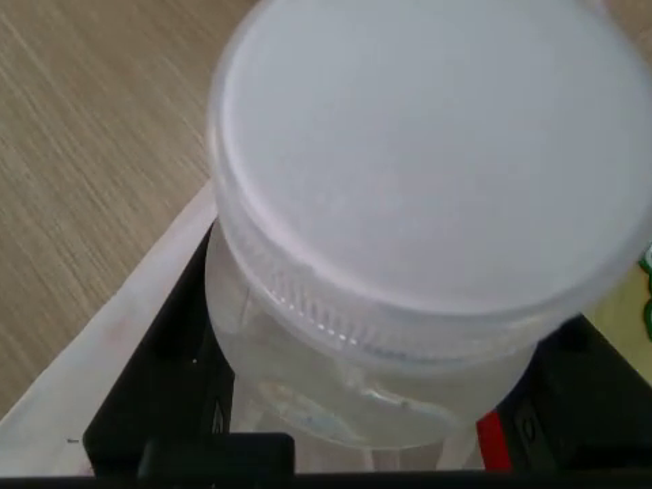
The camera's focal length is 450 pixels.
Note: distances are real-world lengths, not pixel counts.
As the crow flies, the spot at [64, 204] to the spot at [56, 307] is 6 cm.
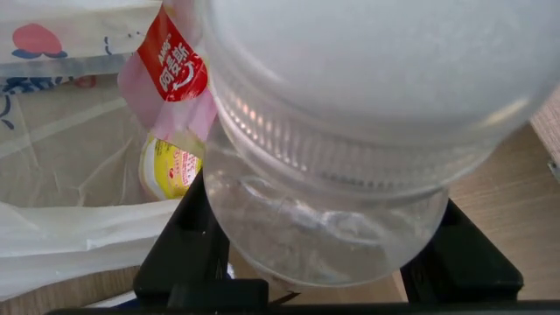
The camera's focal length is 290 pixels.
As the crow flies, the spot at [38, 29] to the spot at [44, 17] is 1 cm.
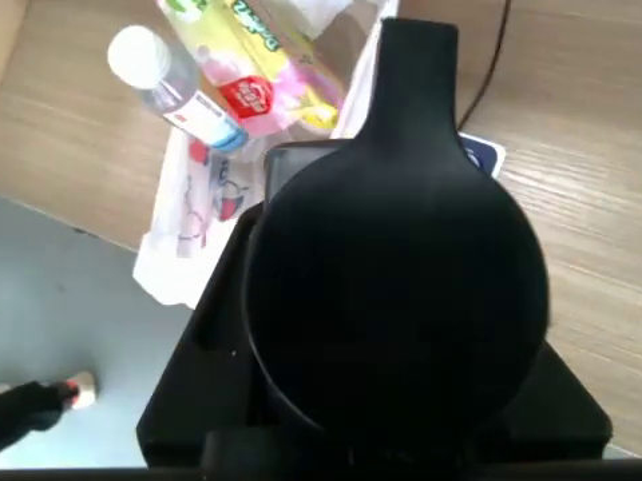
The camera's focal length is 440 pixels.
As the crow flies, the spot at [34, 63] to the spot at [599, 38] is 65 cm.
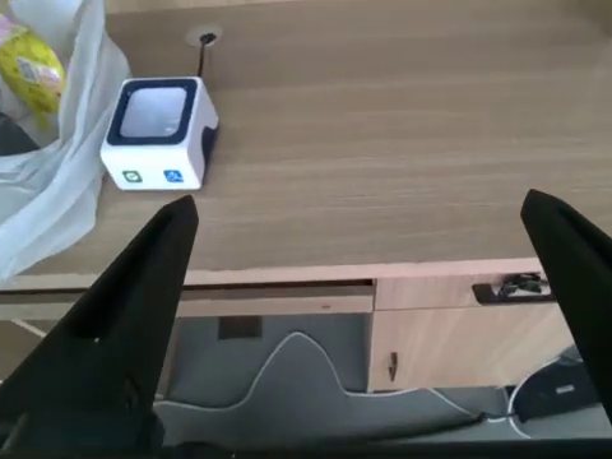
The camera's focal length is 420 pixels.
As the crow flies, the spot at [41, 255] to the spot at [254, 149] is 24 cm.
